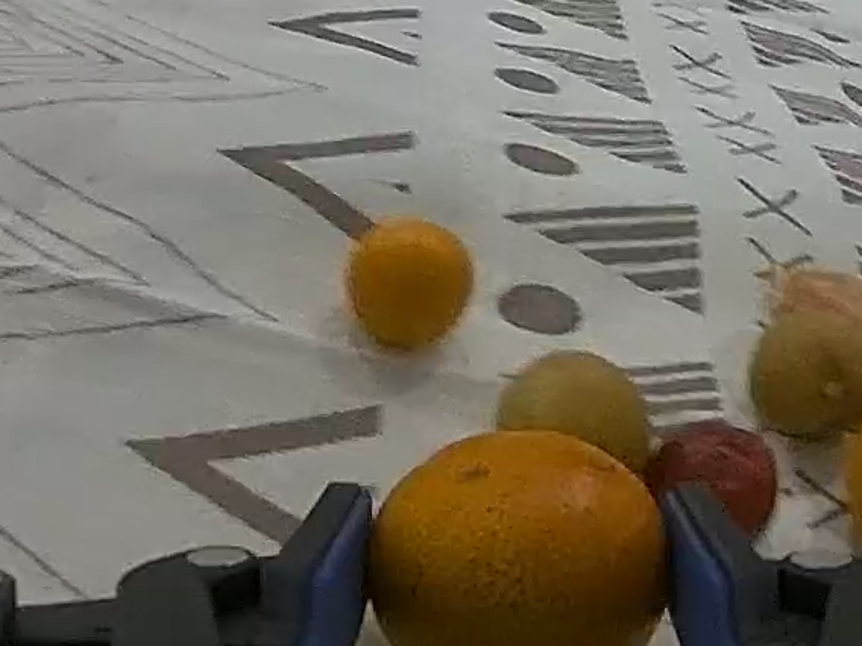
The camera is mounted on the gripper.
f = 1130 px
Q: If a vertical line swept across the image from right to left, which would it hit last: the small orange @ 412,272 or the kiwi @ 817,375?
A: The small orange
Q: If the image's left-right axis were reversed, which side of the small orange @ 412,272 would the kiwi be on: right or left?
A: Left
